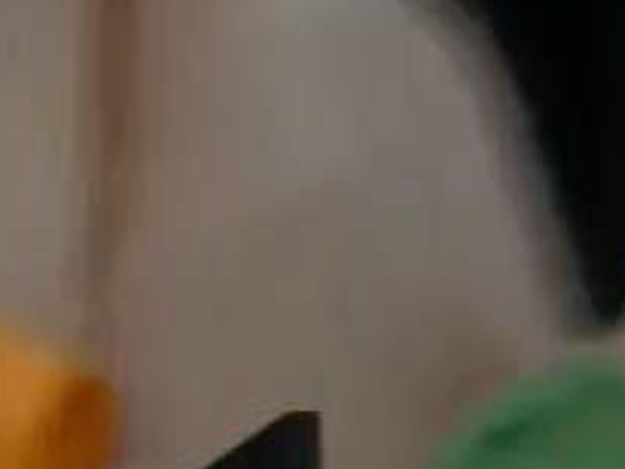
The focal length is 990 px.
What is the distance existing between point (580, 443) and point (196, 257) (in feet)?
0.316

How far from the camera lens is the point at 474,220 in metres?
0.242

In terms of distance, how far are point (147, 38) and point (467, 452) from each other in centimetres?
14.8

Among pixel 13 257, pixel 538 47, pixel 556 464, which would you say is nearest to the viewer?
pixel 538 47

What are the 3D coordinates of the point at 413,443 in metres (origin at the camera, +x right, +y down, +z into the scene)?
(0.021, 0.043, 0.202)

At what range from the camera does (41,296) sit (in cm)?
22.5

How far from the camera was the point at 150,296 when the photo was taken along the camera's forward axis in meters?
0.225

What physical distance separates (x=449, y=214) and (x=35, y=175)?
0.329 ft

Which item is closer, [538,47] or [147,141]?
[538,47]

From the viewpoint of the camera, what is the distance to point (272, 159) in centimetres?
25.3

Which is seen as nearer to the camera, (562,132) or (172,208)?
(562,132)

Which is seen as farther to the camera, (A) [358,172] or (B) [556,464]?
(A) [358,172]

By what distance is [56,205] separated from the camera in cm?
24.2

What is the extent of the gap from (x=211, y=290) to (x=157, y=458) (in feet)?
0.140

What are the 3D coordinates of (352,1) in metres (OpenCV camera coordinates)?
(0.012, -0.068, 0.294)

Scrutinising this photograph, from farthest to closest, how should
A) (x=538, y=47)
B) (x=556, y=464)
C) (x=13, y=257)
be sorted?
(x=13, y=257) → (x=556, y=464) → (x=538, y=47)

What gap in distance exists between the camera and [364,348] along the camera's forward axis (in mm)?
217

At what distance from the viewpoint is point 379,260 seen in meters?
0.233

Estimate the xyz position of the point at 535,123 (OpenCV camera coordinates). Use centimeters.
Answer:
(3.8, -1.9, 16.4)

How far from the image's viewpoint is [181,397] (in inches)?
8.23

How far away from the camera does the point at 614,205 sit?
168 millimetres

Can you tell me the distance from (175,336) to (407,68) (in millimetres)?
106

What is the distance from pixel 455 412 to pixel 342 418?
0.079 feet
